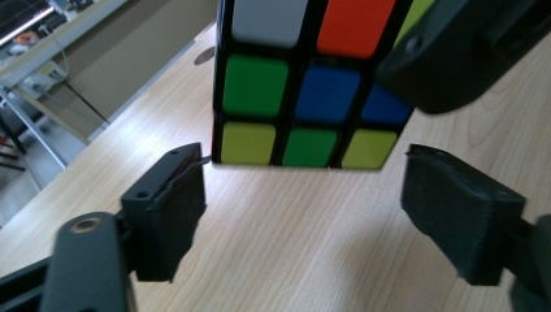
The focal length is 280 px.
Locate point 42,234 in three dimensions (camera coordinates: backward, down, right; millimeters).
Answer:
(-319, 91, -265)

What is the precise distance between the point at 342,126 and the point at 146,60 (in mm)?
1651

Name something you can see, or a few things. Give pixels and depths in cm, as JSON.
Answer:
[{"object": "cube", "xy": [306, 83], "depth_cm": 11.0}]

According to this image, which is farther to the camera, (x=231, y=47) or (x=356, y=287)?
(x=356, y=287)

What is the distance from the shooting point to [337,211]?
0.573 feet

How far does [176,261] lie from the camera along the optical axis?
0.253 feet

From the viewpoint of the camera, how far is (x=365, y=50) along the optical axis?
103mm

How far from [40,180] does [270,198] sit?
273.2cm

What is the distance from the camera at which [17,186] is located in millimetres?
2372

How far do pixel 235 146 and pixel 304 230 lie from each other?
84 millimetres

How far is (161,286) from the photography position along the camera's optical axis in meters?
0.20

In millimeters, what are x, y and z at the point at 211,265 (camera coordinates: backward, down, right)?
(-190, 75, -42)

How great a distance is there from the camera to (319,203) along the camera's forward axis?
0.604 ft

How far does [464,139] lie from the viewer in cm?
16.8

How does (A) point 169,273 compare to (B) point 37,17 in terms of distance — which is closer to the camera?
(A) point 169,273

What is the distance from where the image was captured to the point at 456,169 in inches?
3.03

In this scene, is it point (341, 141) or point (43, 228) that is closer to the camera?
point (341, 141)

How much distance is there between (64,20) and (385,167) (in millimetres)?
1702
